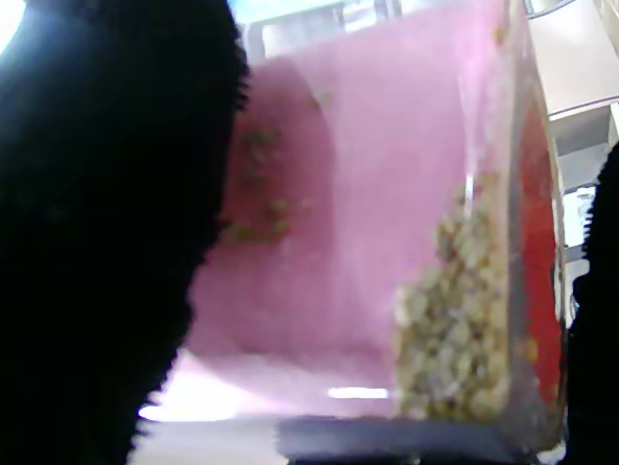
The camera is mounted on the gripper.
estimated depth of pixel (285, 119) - 0.08 m
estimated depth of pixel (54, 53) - 0.06 m
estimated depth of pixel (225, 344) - 0.08 m
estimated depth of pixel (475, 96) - 0.08 m
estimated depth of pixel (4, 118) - 0.06 m
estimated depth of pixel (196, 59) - 0.07 m
